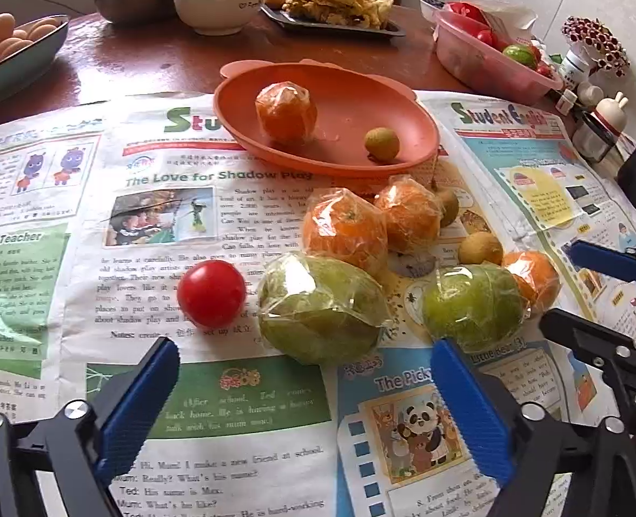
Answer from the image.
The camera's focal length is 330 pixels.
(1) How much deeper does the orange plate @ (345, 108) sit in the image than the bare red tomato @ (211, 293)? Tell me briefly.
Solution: 12.6 cm farther.
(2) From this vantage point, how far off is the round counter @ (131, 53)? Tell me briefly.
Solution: About 27.7 cm.
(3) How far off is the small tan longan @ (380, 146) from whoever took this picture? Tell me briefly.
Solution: Looks like 20.9 cm.
